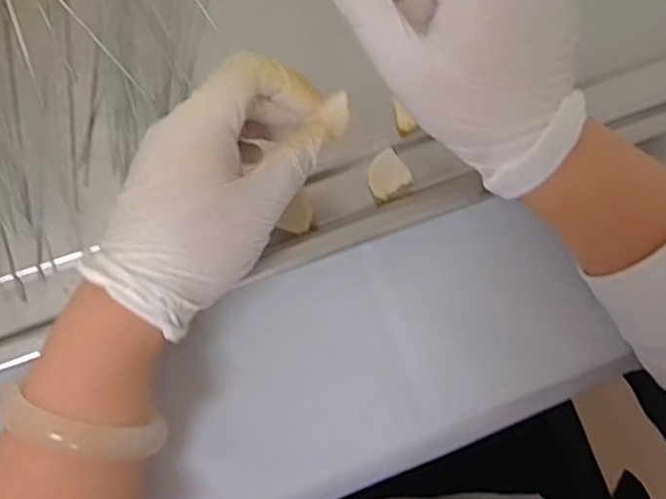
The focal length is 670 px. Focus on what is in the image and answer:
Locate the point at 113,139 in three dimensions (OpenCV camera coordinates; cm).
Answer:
(-13.6, -6.8, 41.6)

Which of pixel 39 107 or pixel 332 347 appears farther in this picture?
pixel 39 107

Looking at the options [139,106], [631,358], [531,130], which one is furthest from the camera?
[139,106]

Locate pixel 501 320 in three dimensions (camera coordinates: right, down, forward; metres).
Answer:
(0.095, 0.040, 0.373)

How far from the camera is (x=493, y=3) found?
0.889 ft

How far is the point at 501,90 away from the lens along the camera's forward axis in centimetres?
28.0

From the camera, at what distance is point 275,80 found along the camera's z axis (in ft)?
1.035

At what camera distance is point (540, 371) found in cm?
37.1

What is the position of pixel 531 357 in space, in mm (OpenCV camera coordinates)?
(111, 60, 372)

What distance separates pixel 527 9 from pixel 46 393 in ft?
0.840

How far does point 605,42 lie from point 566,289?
17.3cm

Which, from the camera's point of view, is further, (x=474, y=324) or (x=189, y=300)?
(x=474, y=324)

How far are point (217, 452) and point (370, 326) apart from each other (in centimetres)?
10.7

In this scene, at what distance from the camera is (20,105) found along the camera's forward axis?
1.395 feet

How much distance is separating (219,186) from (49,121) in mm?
192

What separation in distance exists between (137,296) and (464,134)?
0.155 m

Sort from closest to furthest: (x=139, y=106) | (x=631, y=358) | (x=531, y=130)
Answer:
(x=531, y=130)
(x=631, y=358)
(x=139, y=106)

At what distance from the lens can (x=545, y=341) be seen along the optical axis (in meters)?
0.370

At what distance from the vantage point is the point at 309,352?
1.226 feet

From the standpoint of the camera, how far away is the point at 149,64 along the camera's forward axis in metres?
0.426

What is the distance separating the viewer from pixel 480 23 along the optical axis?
0.273 meters

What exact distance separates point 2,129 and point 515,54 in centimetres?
31.7
